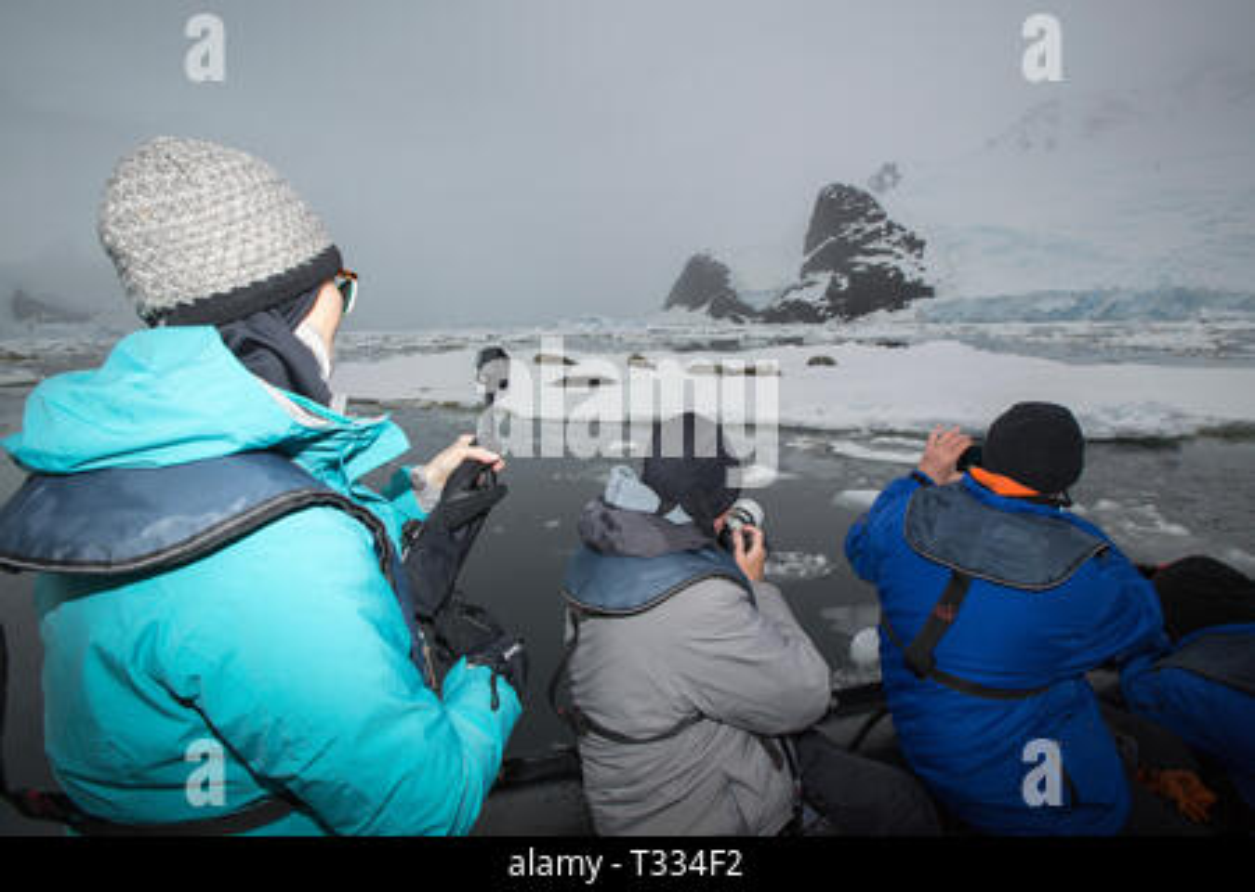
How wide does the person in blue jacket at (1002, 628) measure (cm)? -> ~55.6 centimeters
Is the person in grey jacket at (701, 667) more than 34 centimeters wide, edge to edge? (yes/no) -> Yes
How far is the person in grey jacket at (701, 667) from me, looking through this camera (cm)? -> ~110.0 centimeters
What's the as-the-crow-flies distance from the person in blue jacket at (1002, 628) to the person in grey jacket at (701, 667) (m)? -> ~0.605 meters
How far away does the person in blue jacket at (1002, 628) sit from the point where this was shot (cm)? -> ~119.5 centimeters
